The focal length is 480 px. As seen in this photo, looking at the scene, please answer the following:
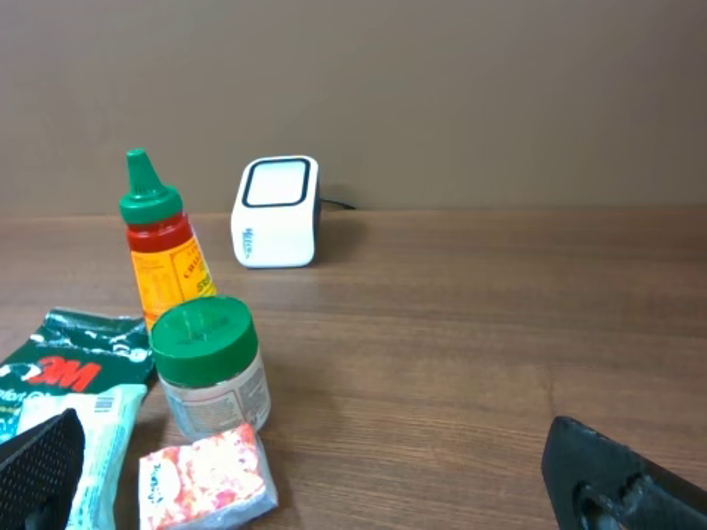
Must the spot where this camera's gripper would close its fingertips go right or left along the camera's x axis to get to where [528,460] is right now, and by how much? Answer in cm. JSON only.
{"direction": "right", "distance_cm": 11.3}

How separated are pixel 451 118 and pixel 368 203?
14.8 centimetres

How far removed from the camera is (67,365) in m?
0.374

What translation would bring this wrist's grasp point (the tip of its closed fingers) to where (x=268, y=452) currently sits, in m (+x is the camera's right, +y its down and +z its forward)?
(-0.048, 0.089, 0.216)

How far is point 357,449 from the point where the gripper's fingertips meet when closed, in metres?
0.232

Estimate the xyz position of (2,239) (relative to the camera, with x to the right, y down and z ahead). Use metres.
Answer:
(-0.514, -0.038, 0.654)

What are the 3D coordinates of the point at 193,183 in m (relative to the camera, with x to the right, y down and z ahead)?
(-0.225, -0.115, 0.653)

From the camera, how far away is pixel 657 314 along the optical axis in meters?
0.413

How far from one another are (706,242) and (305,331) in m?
0.416

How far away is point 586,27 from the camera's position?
503 mm

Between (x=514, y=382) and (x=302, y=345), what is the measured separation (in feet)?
0.552

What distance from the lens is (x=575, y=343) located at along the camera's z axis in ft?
1.272

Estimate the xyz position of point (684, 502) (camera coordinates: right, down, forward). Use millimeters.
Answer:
(43, 31, 65)

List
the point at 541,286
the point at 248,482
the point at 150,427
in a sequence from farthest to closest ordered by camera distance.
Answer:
the point at 541,286
the point at 150,427
the point at 248,482

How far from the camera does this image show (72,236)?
64.0 cm

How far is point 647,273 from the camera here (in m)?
0.469

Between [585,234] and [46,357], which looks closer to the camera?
[46,357]

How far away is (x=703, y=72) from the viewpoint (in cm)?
51.4

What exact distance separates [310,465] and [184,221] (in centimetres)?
18.2

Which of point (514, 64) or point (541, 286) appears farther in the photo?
point (514, 64)

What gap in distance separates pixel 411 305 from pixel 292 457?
0.188 m

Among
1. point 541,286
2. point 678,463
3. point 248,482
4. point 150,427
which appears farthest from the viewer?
point 541,286

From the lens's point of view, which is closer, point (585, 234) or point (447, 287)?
point (447, 287)

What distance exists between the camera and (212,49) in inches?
21.97

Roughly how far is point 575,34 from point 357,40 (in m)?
0.226

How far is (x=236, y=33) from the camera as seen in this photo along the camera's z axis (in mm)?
545

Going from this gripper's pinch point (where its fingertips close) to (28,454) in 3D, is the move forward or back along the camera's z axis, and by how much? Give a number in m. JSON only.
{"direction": "back", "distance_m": 0.022}
